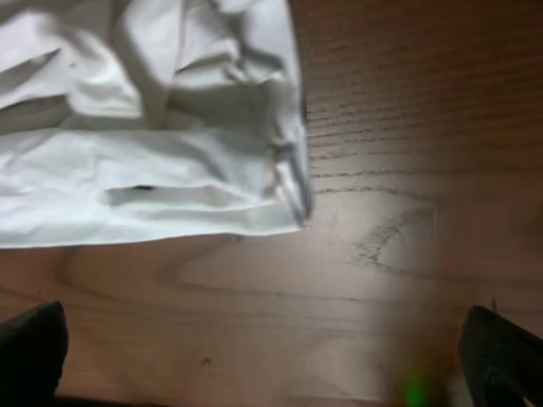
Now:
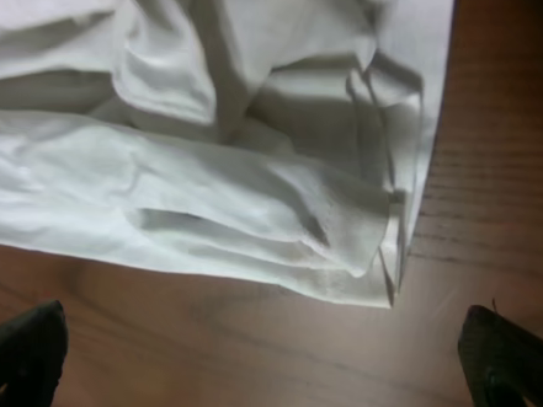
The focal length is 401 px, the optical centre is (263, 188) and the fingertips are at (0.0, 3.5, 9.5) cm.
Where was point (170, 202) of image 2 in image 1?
[125, 178]
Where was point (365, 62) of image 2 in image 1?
[234, 55]
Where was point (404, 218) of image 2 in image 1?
[297, 161]
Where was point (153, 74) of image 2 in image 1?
[94, 89]
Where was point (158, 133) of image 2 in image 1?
[107, 130]
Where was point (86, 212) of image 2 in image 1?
[69, 203]
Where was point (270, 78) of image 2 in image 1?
[176, 78]
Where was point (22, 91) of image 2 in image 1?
[4, 121]
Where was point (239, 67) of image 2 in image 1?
[153, 74]
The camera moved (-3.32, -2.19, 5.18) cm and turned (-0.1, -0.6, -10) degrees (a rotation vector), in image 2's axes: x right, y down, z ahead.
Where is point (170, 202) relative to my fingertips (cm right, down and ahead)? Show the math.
Match in image 1: (125, 178)
Lens distortion: small
With the camera's turn undone = (125, 178) rotated by (0.1, 0.6, 10) degrees = (134, 154)
Shift in y = 154 - 202 = -48 px
Pixels from centre = 154 - 188 = -34 px
Depth = (focal length · move down - pixels from centre · move ahead) / shift = (401 · (-2.19) - (-34) · 5.18) / (-48) = (-878.19 - (-176.12)) / (-48) = -702.07 / (-48) = 14.6 cm
Right of the camera = (x - centre x) · depth / focal length = (170 - 263) · 14.6 / 401 = -3.4 cm
Down from the camera = (y - centre y) · depth / focal length = (202 - 188) · 14.6 / 401 = 0.5 cm
Offset = (right, down, depth) - fingertips = (-3.4, 0.5, 14.6) - (0.0, 3.5, 9.5) = (-3.4, -3.0, 5.1) cm
Between the fingers? no
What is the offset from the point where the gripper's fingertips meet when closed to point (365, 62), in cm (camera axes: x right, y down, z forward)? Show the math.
Match in image 1: (234, 55)
Lens distortion: small
With the camera's turn undone = (234, 55) rotated by (0.1, 0.6, 10) degrees = (262, 52)
Shift in x = 262 - 365 = -103 px
Pixels from centre = 262 - 263 = -1 px
Depth = (focal length · move right - pixels from centre · move ahead) / shift = (401 · (-3.32) - (-1) · 5.18) / (-103) = (-1331.32 - (-5.18)) / (-103) = -1326.14 / (-103) = 12.9 cm
Right of the camera = (x - centre x) · depth / focal length = (365 - 263) · 12.9 / 401 = 3.3 cm
Down from the camera = (y - centre y) · depth / focal length = (62 - 188) · 12.9 / 401 = -4.1 cm
Offset = (right, down, depth) - fingertips = (3.3, -4.1, 12.9) - (0.0, 3.5, 9.5) = (3.3, -7.6, 3.4) cm
Between the fingers? no
